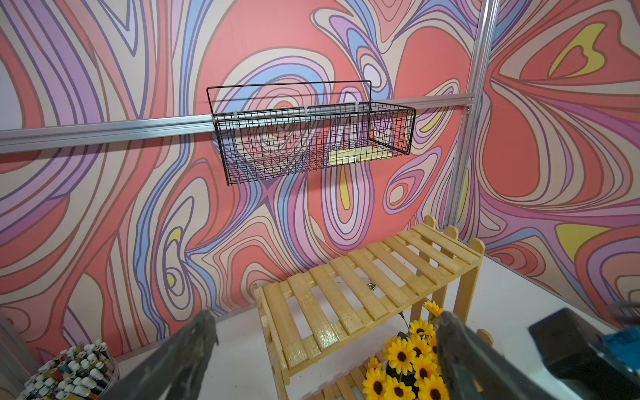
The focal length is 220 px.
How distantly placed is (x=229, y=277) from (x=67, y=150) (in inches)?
15.36

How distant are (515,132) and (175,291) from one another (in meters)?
1.00

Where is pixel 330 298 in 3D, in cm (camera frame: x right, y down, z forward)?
(1.1, 10.8, 25.4)

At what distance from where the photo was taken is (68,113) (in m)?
0.37

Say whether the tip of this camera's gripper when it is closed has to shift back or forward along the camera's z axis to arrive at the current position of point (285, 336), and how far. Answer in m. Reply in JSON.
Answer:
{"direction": "forward", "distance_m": 0.119}

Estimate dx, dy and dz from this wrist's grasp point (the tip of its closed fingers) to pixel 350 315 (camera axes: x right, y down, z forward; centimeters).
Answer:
(3.1, 6.5, 13.7)

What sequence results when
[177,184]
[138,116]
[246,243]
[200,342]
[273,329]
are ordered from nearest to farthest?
[200,342] < [273,329] < [138,116] < [177,184] < [246,243]

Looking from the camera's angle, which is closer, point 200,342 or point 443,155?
point 200,342

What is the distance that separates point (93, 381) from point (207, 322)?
0.37m

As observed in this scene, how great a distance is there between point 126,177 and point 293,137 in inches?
13.59

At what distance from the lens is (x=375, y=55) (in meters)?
0.58

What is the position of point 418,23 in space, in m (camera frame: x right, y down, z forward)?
(0.261, -0.438, 0.602)

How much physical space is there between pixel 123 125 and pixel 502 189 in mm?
975

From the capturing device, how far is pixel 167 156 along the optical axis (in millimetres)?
453

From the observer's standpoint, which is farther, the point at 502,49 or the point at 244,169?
the point at 502,49

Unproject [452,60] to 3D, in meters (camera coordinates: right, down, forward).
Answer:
(0.397, -0.385, 0.675)

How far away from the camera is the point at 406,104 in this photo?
627 millimetres

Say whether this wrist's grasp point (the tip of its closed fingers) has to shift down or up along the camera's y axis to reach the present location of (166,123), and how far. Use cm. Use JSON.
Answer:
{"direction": "up", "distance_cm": 17.8}

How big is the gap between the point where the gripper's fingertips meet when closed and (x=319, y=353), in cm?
13.3

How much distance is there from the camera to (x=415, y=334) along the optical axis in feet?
1.11

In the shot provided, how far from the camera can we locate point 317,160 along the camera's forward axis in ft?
1.95

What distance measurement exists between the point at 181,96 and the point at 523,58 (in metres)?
0.85

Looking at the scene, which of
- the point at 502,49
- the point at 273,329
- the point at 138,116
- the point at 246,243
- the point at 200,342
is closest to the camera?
the point at 200,342

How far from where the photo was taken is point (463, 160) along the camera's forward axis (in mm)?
798

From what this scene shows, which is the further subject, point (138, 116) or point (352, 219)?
point (352, 219)

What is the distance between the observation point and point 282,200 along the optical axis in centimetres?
59.1

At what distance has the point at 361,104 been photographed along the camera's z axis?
0.55 m
